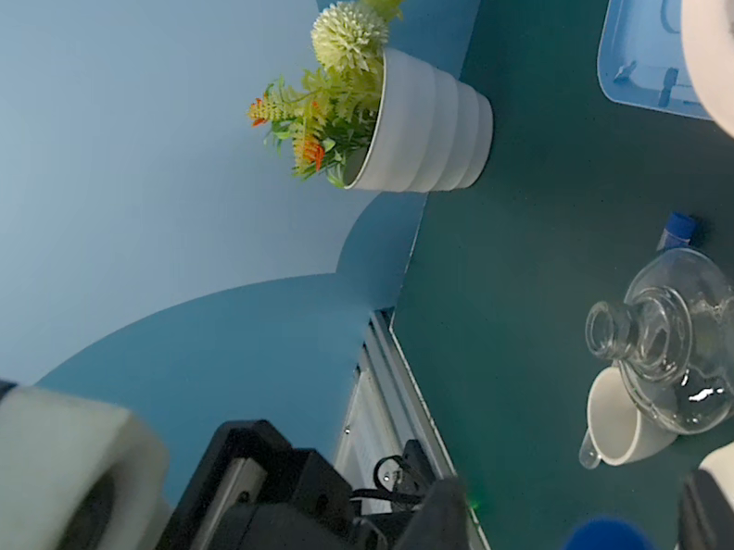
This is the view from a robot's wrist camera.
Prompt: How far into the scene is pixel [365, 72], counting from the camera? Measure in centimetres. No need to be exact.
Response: 54 cm.

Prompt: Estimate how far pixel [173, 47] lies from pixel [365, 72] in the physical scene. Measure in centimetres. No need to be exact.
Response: 23 cm.

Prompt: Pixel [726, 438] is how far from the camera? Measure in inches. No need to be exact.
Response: 11 in.

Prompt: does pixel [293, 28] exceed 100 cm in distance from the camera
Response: Nope.

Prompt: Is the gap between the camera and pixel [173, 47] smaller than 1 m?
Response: Yep.

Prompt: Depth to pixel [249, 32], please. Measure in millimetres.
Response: 670 mm.

